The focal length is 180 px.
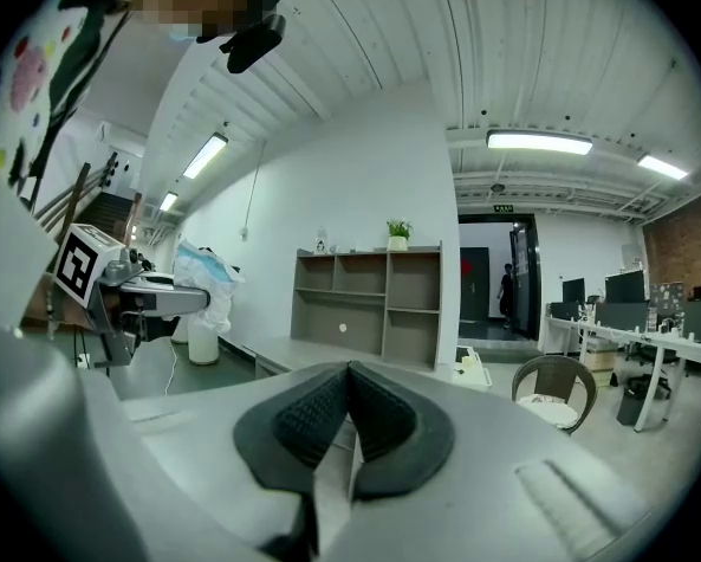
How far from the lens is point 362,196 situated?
1112 millimetres

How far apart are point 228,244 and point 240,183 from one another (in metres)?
0.842

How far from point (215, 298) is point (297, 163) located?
173.9cm

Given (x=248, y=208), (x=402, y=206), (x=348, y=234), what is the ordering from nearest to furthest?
(x=402, y=206)
(x=348, y=234)
(x=248, y=208)

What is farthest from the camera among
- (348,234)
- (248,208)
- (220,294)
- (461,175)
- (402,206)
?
(461,175)

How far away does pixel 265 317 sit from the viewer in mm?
1449

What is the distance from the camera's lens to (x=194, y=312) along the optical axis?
0.176 metres

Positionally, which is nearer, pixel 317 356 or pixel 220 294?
pixel 220 294

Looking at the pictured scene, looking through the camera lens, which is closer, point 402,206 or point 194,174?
point 402,206

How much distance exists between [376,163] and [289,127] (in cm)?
149.1

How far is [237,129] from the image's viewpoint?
1564 millimetres

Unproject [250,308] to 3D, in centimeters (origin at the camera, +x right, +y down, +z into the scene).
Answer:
(-95.9, 26.8, 157.1)

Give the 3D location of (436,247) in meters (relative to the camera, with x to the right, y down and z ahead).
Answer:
(0.430, -0.162, 0.831)

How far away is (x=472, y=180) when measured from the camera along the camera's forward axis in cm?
212.4

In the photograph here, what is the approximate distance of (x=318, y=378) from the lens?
9.0 centimetres

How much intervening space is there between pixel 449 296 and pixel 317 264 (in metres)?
0.838

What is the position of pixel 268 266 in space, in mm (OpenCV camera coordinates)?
(-716, -120, 1480)

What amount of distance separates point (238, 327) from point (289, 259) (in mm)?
982

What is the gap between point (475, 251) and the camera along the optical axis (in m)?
3.718

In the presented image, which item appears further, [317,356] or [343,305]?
[343,305]

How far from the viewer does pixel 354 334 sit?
1060 mm

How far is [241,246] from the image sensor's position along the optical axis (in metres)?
1.742

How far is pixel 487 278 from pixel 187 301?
15.675ft
